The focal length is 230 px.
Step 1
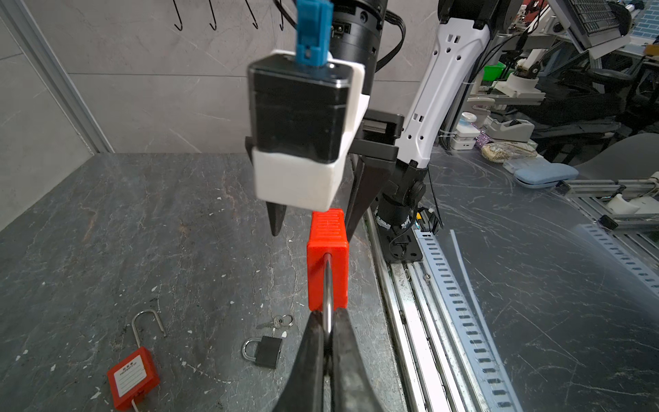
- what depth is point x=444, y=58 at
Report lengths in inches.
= 13.1
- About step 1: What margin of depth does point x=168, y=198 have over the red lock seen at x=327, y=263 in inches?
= 16.4
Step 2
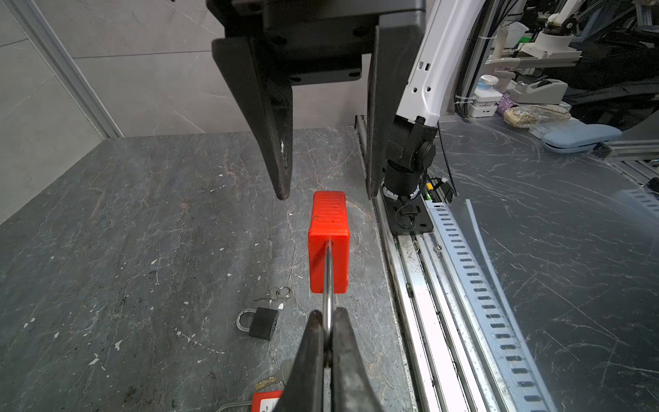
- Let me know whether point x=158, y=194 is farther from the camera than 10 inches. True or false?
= true
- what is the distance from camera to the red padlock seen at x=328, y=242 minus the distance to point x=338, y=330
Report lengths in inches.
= 1.2
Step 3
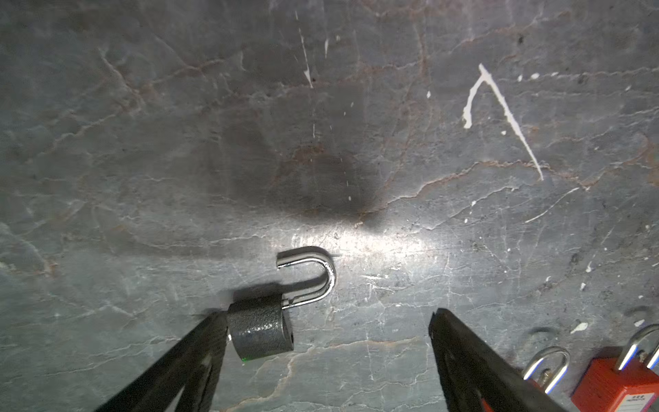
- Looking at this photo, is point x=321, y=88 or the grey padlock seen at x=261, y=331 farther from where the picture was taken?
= grey padlock seen at x=261, y=331
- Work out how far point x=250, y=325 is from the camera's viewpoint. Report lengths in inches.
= 4.7
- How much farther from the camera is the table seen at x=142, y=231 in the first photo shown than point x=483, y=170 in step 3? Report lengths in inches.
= 13.2
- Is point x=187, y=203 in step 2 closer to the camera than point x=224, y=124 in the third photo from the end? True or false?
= true
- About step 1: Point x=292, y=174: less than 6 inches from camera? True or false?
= true
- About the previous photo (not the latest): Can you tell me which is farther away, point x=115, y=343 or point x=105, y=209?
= point x=105, y=209
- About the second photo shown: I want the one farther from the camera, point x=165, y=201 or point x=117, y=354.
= point x=165, y=201
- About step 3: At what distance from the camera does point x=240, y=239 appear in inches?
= 4.5
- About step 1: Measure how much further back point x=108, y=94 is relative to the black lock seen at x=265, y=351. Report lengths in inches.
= 11.8
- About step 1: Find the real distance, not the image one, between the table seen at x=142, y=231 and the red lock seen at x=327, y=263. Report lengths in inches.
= 19.9
